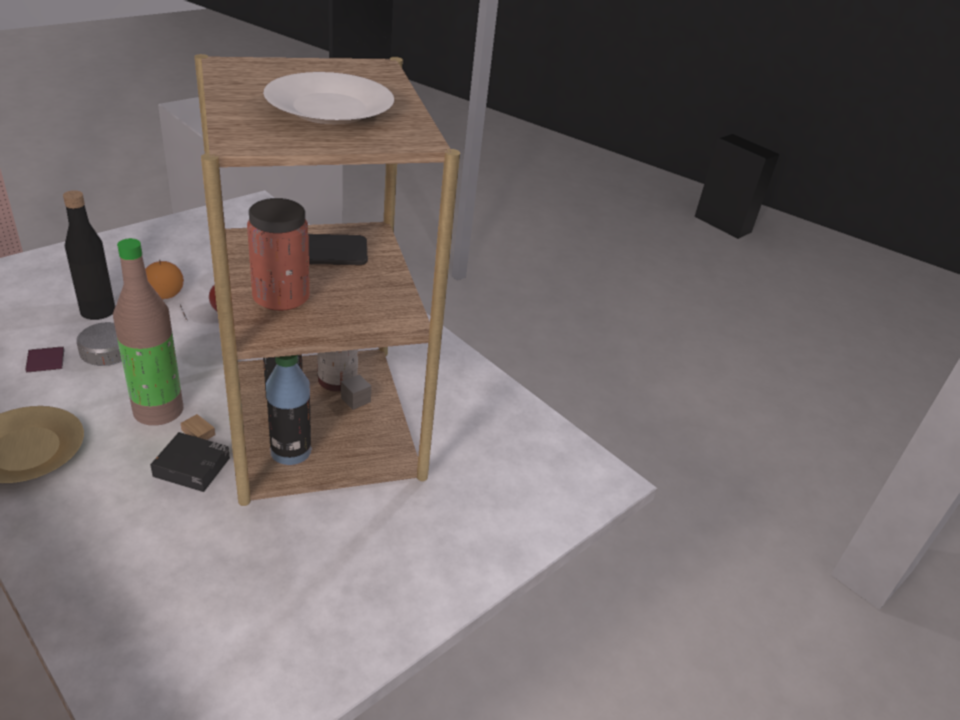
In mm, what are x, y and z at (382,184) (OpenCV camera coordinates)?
(-453, -815, 3772)

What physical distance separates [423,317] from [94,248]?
2.140 ft

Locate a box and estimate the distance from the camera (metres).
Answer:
[190, 461], 1.171 metres

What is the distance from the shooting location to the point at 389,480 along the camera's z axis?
1218 millimetres

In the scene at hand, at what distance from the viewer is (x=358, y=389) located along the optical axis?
51.41 inches

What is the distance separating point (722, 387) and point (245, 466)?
2.077 m

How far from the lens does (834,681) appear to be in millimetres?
1956

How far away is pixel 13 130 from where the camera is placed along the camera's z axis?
12.460 ft

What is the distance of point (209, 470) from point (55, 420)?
0.272 m

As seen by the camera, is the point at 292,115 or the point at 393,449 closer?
the point at 292,115

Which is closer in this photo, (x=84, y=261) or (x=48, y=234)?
(x=84, y=261)

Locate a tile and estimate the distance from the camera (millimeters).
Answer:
[44,359], 1340 millimeters

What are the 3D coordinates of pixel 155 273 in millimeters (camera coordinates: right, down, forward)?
(-590, -157, 1476)

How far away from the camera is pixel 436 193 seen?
3.760 meters

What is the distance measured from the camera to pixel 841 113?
3.651m

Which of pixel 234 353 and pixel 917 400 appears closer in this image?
pixel 234 353

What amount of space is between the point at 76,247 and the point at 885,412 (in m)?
2.569

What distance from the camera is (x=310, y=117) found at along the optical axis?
90.3 centimetres

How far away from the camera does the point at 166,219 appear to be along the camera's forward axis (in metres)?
1.749
